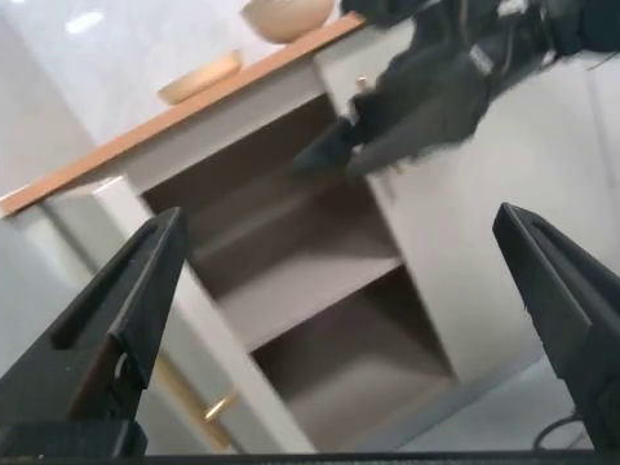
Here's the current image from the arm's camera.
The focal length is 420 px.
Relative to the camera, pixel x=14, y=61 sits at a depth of 767 mm.
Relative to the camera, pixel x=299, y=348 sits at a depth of 1034 mm.
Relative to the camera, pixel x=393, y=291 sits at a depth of 1073 mm.
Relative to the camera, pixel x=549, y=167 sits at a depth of 707 mm.
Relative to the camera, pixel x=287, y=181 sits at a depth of 1096 mm.
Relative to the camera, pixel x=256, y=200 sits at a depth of 1100 mm.
